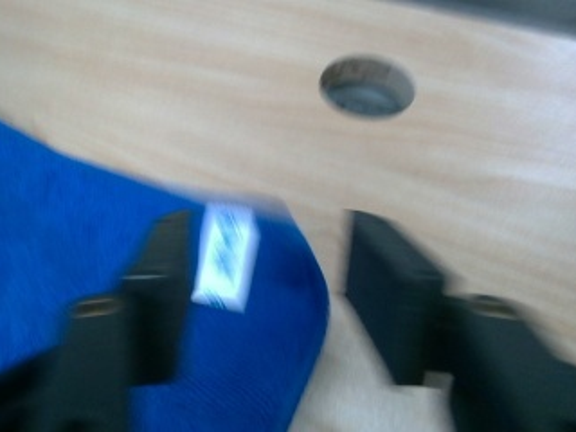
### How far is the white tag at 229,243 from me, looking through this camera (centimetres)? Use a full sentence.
In this image, the depth of the white tag at 229,243 is roughly 16 centimetres.

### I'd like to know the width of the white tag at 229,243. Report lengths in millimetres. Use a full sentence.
The width across the white tag at 229,243 works out to 22 millimetres.

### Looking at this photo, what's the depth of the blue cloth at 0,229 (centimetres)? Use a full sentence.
The distance from the camera to the blue cloth at 0,229 is 17 centimetres.

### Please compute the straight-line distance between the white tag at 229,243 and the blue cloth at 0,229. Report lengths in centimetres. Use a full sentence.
The 3D distance between the white tag at 229,243 and the blue cloth at 0,229 comes to 10 centimetres.

